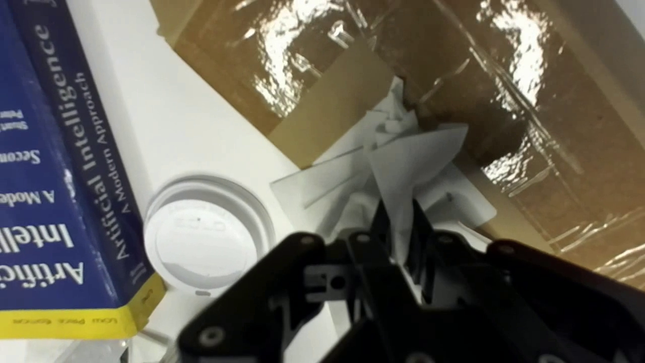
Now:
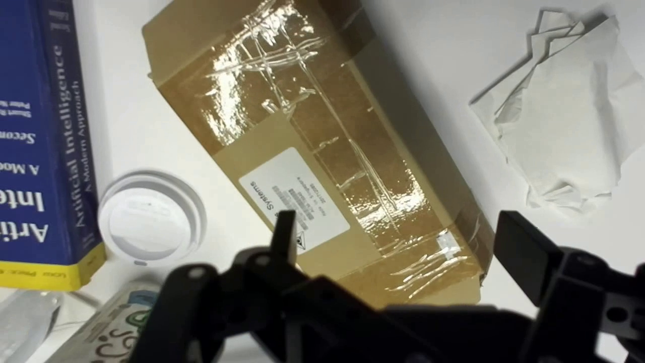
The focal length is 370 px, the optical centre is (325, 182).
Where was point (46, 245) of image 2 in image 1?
[87, 287]
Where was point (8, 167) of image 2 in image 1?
[21, 198]
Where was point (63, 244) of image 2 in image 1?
[105, 284]
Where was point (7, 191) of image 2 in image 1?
[28, 228]
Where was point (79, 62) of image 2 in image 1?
[79, 47]
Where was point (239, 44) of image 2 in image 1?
out of view
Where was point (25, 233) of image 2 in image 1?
[61, 275]
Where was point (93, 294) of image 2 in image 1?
[161, 330]
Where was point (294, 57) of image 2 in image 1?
out of view
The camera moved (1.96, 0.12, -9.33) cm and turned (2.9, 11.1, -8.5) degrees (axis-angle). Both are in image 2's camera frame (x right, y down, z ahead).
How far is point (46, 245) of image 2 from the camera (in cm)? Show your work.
In image 1: (87, 287)
Lens distortion: small
Without the rotation = (87, 287) rotated by (-2.9, -11.1, 8.5) degrees = (-53, 278)
Shift in x = -53 - 46 = -99 px
Pixels from centre = -53 - 325 = -378 px
Depth = (focal length * move right - pixels from centre * move ahead) / shift = (370 * 1.96 - (-378) * (-9.33)) / (-99) = (725.2 - 3526.74) / (-99) = -2801.54 / (-99) = 28.3 cm
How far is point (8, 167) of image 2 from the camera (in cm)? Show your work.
In image 1: (21, 198)
Lens distortion: small
Without the rotation = (21, 198) rotated by (-2.9, -11.1, 8.5) degrees = (-124, 161)
Shift in x = -124 - 8 = -132 px
Pixels from centre = -124 - 325 = -449 px
Depth = (focal length * move right - pixels from centre * move ahead) / shift = (370 * 1.96 - (-449) * (-9.33)) / (-132) = (725.2 - 4189.17) / (-132) = -3463.97 / (-132) = 26.2 cm
